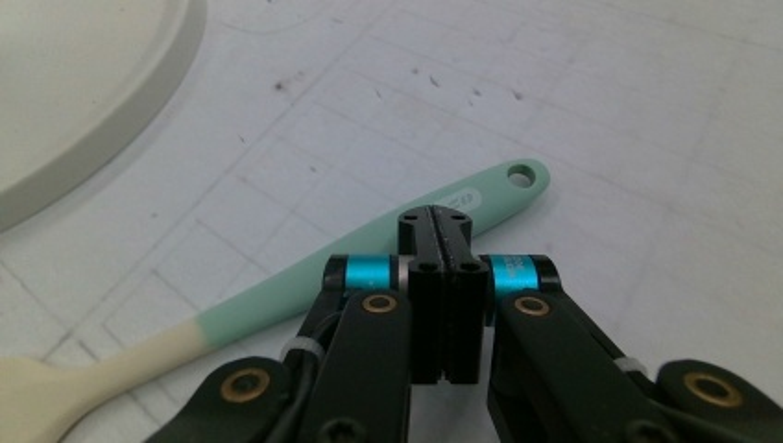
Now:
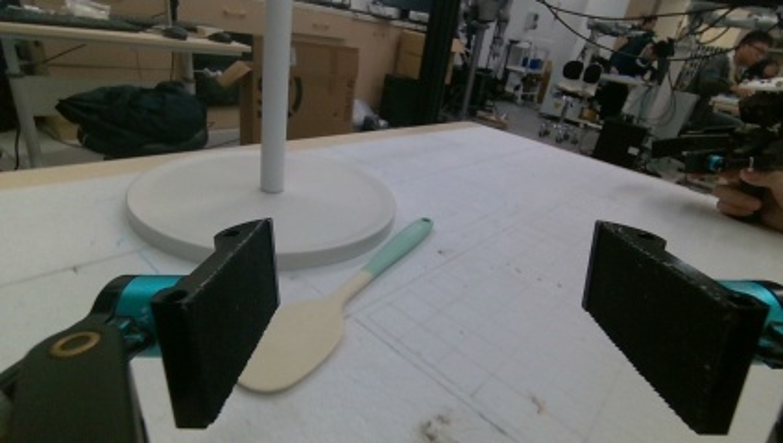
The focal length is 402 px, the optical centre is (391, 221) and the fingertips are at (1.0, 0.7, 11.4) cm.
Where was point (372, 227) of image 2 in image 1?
[146, 62]
